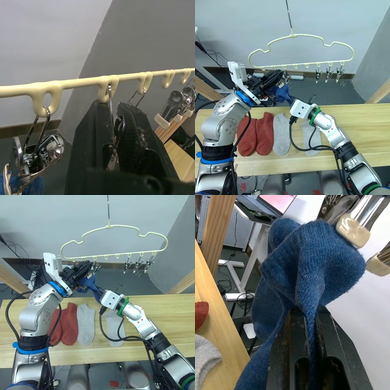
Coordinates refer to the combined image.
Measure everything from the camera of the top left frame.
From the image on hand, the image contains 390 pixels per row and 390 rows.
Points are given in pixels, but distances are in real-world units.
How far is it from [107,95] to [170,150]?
504 mm

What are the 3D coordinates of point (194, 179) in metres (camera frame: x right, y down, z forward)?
(0.268, 0.226, 0.433)

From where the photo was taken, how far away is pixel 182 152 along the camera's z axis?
520 mm

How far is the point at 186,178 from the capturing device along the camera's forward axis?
42.9cm

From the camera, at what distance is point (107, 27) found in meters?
0.890

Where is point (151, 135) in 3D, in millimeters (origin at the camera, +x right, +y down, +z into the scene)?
(24, 17, 70)

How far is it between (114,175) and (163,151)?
1.03 inches

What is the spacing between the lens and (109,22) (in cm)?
87.4

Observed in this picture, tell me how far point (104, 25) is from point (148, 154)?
3.071 ft

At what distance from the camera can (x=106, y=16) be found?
34.49 inches

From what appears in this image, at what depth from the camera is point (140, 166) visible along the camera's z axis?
66mm

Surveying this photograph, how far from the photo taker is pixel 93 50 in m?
0.986

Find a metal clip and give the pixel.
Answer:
(121, 127)

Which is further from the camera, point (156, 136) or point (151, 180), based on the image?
point (156, 136)

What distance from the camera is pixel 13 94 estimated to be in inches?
2.76

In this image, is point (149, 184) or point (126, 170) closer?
point (149, 184)

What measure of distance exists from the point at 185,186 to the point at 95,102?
5.4cm
